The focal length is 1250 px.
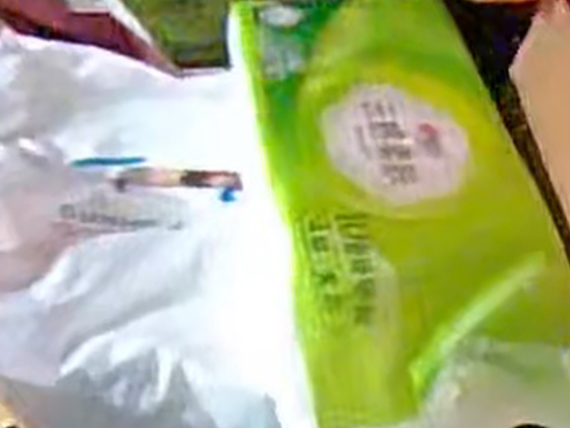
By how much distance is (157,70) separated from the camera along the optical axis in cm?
82.3

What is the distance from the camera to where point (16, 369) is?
618 mm

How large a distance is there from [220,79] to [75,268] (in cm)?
19.7

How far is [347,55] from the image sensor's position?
28.20 inches

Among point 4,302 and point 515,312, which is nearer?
point 515,312

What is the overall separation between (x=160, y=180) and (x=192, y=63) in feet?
0.29

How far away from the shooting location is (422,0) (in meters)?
0.77

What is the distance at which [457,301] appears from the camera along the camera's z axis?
0.57 metres

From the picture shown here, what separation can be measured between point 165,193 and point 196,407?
0.566ft

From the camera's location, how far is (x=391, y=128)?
662 millimetres

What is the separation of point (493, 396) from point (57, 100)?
1.270 feet

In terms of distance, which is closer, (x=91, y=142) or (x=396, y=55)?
(x=396, y=55)

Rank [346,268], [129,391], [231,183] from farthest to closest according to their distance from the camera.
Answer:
[231,183] > [129,391] > [346,268]

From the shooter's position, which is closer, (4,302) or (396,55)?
(4,302)

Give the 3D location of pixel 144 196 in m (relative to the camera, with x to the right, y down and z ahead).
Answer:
(-0.085, -0.011, 0.759)

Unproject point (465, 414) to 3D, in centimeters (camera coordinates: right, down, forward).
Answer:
(8.0, 8.8, 54.8)

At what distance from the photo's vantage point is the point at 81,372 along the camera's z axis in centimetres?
62.7

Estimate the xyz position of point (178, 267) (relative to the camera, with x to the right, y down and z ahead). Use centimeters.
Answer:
(-5.9, 3.0, 69.0)

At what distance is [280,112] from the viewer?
673 millimetres

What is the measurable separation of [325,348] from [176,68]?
32.4 centimetres

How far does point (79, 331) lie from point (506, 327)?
8.65 inches

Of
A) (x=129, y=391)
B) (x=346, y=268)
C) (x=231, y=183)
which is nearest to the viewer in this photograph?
(x=346, y=268)

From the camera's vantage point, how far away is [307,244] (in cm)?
57.9
